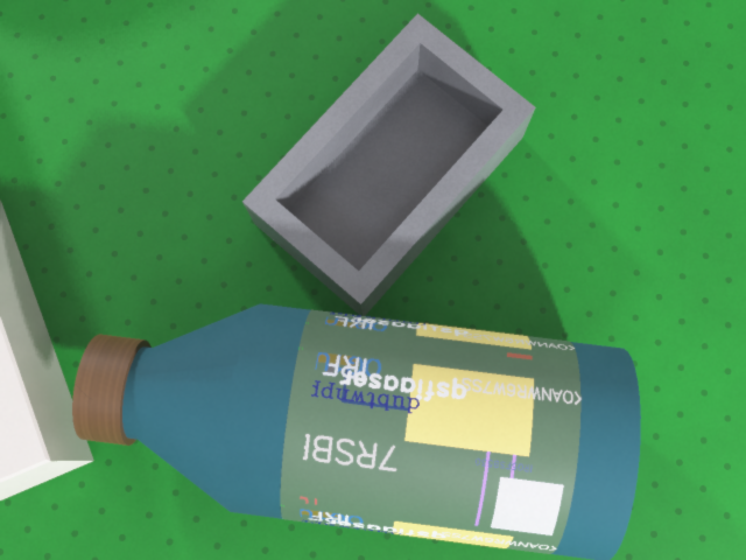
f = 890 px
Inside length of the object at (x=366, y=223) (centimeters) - 6.7 cm
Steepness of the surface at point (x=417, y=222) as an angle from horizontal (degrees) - 0 deg
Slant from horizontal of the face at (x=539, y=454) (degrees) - 8 deg
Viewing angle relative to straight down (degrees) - 11 deg
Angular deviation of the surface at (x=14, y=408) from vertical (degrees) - 90 deg
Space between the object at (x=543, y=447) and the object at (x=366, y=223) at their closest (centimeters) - 0.4 cm
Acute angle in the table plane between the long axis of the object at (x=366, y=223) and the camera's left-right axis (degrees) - 49 deg
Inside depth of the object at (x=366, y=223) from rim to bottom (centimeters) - 1.9 cm
